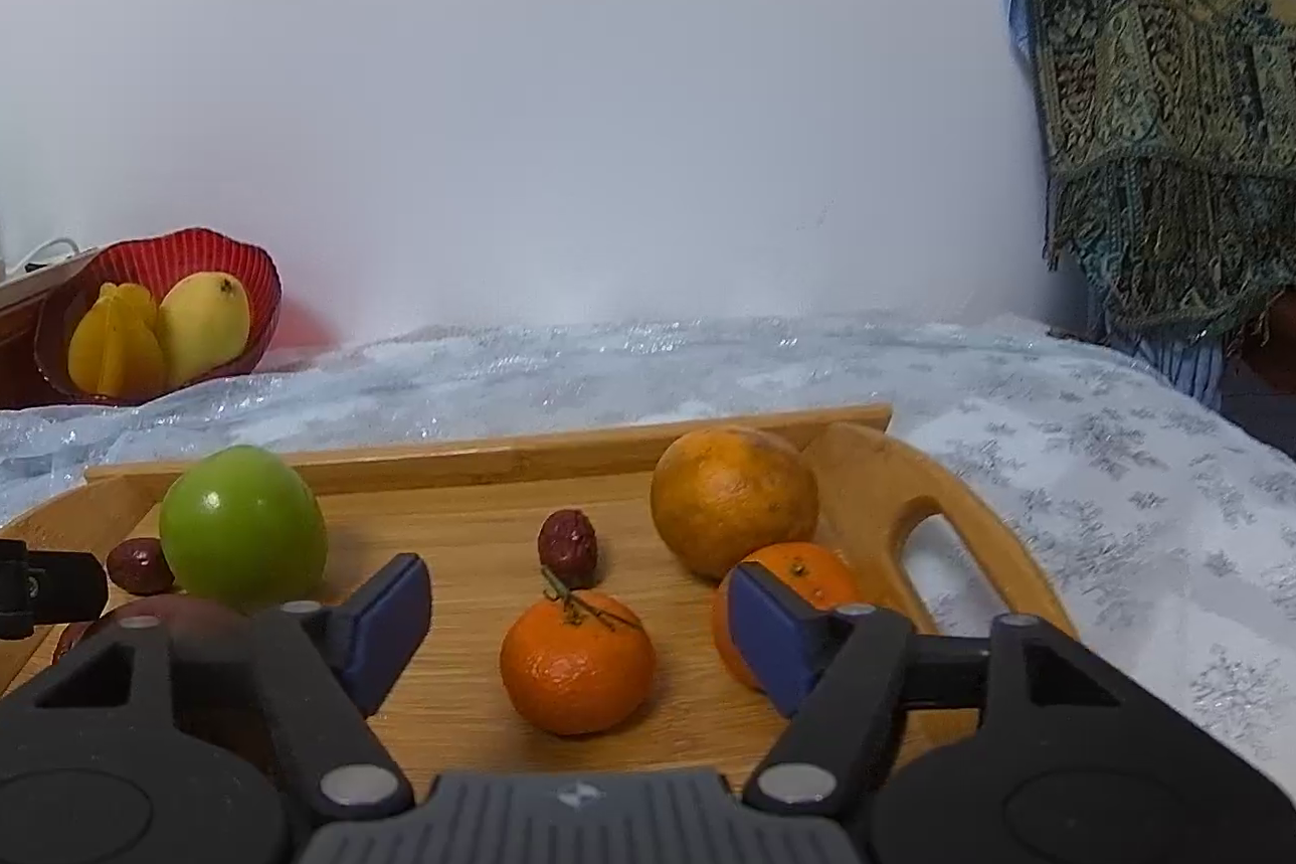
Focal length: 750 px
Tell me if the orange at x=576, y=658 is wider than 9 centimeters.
No.

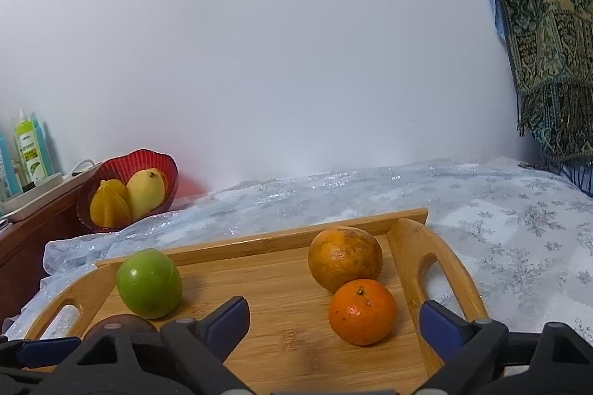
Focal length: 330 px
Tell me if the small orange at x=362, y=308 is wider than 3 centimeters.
Yes.

